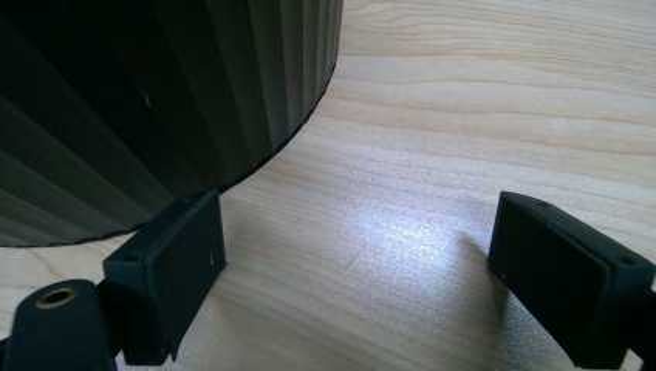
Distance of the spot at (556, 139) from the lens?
12.2 centimetres.
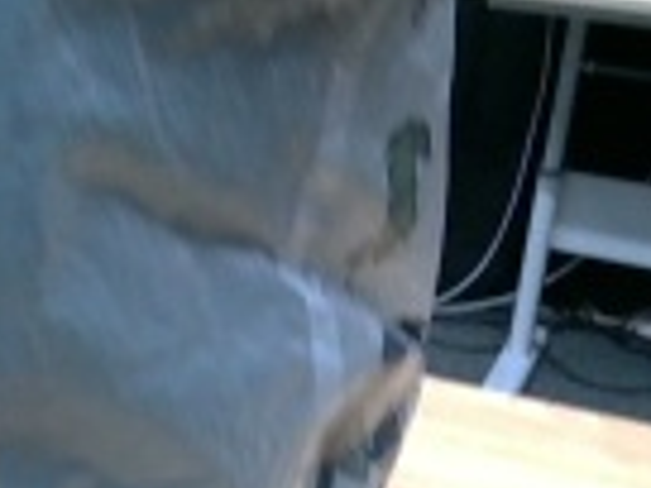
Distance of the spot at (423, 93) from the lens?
17.5 centimetres.
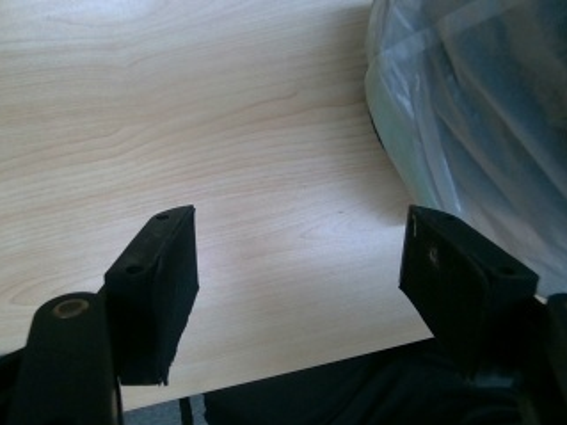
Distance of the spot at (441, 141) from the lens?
22.0 centimetres.
